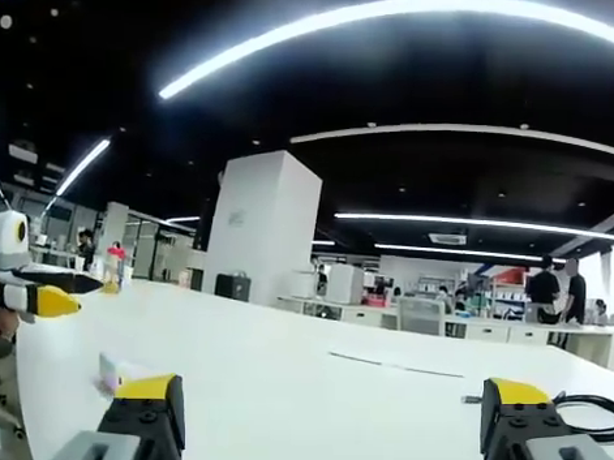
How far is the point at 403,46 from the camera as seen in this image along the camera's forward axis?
1.885 meters

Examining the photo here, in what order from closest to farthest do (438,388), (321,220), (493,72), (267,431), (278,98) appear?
1. (267,431)
2. (438,388)
3. (493,72)
4. (278,98)
5. (321,220)

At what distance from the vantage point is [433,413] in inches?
10.23

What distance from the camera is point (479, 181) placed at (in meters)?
3.472

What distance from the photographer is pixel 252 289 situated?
3.246 m

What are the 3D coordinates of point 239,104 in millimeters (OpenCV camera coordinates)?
(-831, -1520, 3013)

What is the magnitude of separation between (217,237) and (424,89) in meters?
3.191

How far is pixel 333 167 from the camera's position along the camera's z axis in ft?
13.571

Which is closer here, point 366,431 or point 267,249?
point 366,431

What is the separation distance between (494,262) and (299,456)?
6.102m

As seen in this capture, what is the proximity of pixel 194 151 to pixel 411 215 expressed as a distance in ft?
13.288

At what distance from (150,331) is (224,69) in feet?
9.180

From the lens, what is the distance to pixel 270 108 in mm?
3050

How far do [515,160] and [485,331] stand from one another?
2314 mm

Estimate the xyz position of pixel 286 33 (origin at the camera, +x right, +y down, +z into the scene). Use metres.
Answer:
(-0.194, -1.505, 1.695)

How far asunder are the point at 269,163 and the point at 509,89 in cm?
304.3

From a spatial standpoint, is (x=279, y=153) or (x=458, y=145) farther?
(x=279, y=153)

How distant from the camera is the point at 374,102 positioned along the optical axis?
2.667m

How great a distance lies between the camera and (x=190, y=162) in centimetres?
439.0

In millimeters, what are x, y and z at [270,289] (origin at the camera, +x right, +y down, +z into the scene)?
(-455, 730, 3316)

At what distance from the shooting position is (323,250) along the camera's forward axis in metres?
5.650

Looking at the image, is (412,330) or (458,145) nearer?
(412,330)

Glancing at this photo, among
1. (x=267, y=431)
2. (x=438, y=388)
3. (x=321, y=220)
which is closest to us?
(x=267, y=431)
